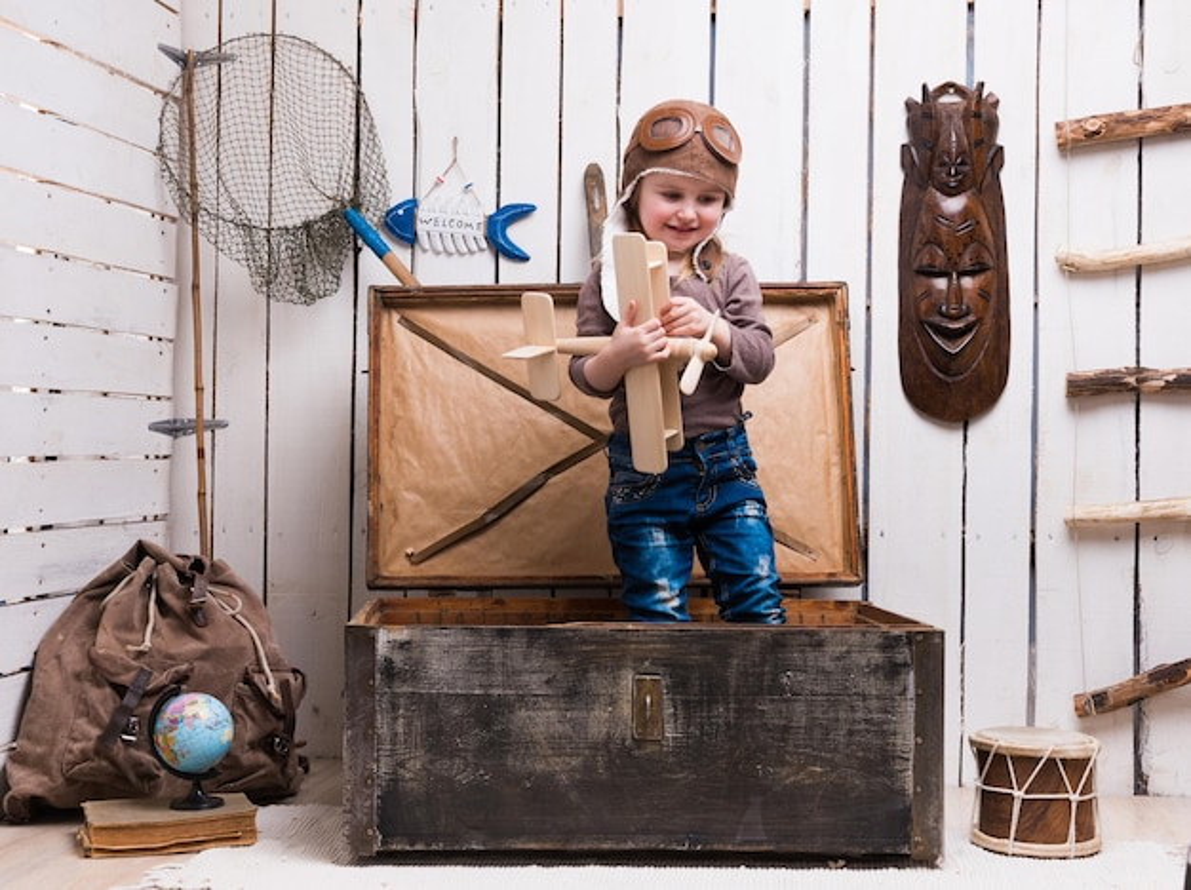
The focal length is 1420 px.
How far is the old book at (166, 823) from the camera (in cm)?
229.1
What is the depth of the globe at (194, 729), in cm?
227.9
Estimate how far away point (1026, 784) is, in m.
2.316
